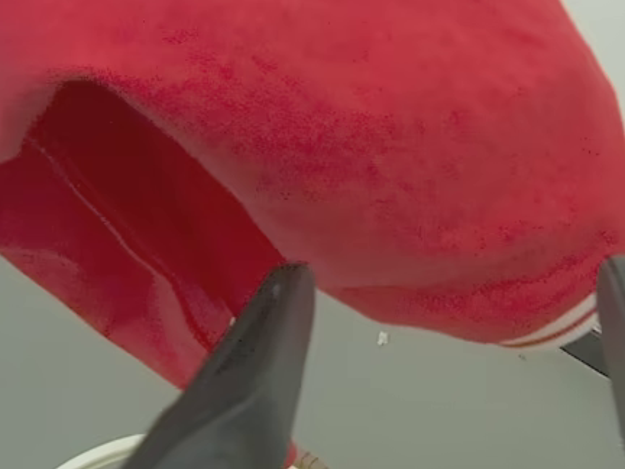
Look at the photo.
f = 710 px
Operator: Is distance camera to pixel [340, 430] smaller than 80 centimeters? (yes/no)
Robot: yes
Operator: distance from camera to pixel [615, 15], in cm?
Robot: I'd say 48.8 centimeters.
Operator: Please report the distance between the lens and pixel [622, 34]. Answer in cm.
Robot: Roughly 48.9 centimeters.
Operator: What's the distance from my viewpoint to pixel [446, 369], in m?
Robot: Approximately 0.681 meters.
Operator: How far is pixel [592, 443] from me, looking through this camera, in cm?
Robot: The camera is 61.3 centimeters from pixel [592, 443].
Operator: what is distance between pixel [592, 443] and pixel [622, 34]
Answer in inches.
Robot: 14.1 inches or so.
